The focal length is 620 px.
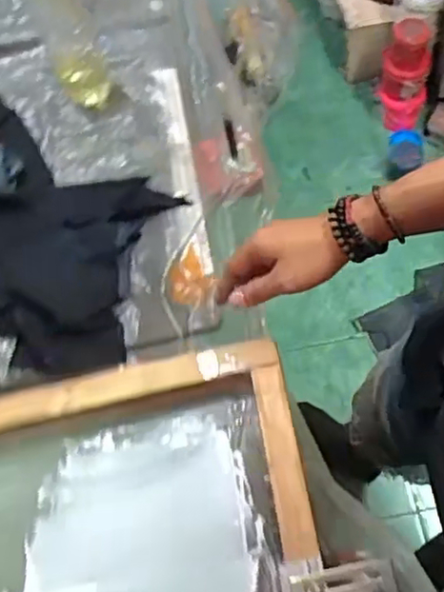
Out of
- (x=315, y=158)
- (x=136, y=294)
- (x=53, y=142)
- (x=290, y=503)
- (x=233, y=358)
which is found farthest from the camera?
(x=315, y=158)

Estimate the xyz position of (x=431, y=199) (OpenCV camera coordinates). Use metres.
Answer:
(0.169, -0.078, 0.479)

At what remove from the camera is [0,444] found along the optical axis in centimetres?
62.4

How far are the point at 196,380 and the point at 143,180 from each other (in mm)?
271

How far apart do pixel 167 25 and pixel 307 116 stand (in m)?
0.981

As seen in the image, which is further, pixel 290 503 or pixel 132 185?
pixel 132 185

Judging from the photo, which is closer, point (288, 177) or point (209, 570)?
point (209, 570)

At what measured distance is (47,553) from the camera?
23.68 inches

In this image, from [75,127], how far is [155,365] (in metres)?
0.383

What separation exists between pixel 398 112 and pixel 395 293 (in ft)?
1.897

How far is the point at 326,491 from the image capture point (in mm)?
631

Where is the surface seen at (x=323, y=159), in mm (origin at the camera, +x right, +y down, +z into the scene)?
(297, -403, 1758)

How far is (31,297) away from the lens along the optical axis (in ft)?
2.298

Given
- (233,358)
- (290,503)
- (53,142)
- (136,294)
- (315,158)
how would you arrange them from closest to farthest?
(290,503), (233,358), (136,294), (53,142), (315,158)

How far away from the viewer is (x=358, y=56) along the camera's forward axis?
1947mm

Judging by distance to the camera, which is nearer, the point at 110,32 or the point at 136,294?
the point at 136,294

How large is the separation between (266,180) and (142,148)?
0.163 meters

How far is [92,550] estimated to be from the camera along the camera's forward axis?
1.957 feet

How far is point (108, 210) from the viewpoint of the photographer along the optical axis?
0.739m

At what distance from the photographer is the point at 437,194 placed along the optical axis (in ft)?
1.562

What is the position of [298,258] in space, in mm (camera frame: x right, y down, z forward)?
(69, -35, 546)

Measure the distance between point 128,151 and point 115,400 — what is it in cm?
32.8

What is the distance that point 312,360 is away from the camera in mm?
1572
